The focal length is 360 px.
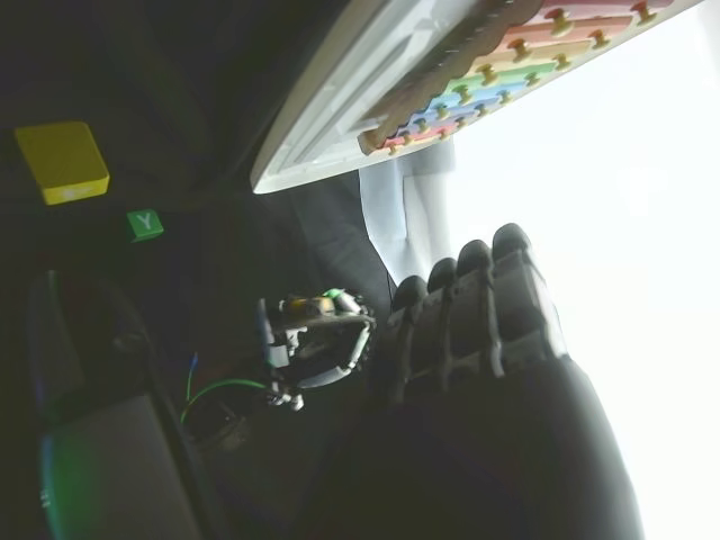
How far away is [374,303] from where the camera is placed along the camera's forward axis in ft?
2.50

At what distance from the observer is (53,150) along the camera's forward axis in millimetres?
153

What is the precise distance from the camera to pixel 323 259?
30.53 inches

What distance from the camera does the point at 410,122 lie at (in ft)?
0.84
